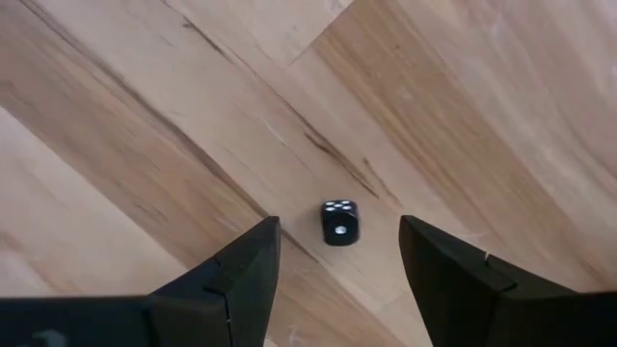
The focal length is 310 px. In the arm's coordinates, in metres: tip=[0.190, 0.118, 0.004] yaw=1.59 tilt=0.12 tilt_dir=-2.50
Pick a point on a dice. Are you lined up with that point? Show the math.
Dice: pixel (339, 210)
Going straight down, the gripper lands at: (344, 217)
Error right in the image ~ -0.002 m
Error up in the image ~ 0.001 m
Image right, in the arm's axes = (cos(yaw), sin(yaw)) = (cos(1.59), sin(1.59)) = (-0.019, 1.000)
Image up, in the arm's axes = (-sin(yaw), cos(yaw)) = (-1.000, -0.019)
Move = error right * image right + error up * image up = -0.002 * (-0.019, 1.000) + 0.001 * (-1.000, -0.019) = (-0.001, -0.002) m
New position = tip + move = (0.190, 0.118) + (-0.001, -0.002) = (0.189, 0.116) m
Distance to move = sqrt((-0.001)**2 + (-0.002)**2) = 0.002 m
Lined up (within 0.02 m)? 0.002 < 0.02, so yes
